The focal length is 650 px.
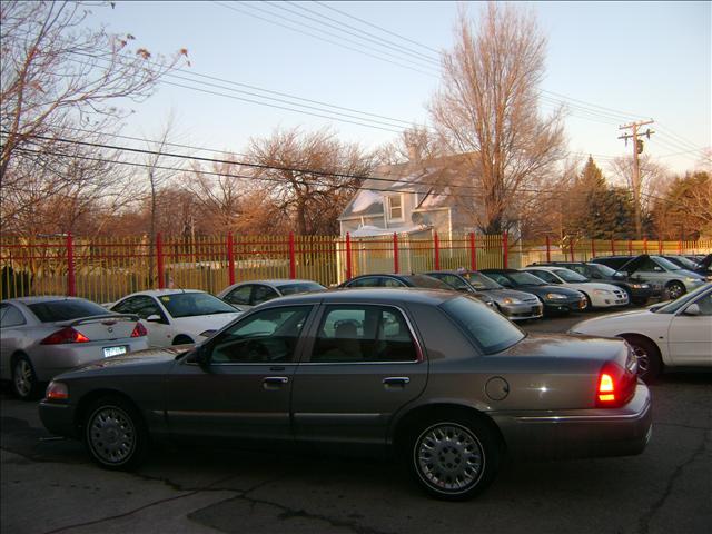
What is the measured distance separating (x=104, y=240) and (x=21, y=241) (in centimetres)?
194

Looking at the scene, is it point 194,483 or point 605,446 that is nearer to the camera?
point 605,446

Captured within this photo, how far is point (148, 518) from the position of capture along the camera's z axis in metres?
4.60

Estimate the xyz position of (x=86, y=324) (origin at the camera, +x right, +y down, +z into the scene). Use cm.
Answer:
(-384, 82, 919)

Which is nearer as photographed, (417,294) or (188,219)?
(417,294)

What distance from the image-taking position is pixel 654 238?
6588cm

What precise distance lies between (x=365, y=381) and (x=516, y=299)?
38.4 feet

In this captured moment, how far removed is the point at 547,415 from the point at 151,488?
3.17m

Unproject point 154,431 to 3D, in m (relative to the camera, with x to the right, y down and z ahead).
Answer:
(-1.73, 1.40, 5.53)

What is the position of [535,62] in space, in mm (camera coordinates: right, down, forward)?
(8524, -9686, 30641)

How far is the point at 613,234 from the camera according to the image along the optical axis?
6162 cm

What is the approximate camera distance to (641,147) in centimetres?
4519

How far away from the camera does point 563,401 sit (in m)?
4.43

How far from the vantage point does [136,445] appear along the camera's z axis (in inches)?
220

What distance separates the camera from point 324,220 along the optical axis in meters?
48.6

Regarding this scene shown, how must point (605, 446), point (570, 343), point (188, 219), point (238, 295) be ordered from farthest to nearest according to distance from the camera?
point (188, 219), point (238, 295), point (570, 343), point (605, 446)

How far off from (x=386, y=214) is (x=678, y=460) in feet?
128

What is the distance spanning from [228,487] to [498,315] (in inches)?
107

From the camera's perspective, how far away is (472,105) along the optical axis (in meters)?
30.9

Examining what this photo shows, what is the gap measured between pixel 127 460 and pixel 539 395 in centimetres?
355

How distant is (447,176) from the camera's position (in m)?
32.3

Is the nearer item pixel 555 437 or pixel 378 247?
pixel 555 437

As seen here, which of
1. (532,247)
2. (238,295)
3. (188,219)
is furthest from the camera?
(188,219)
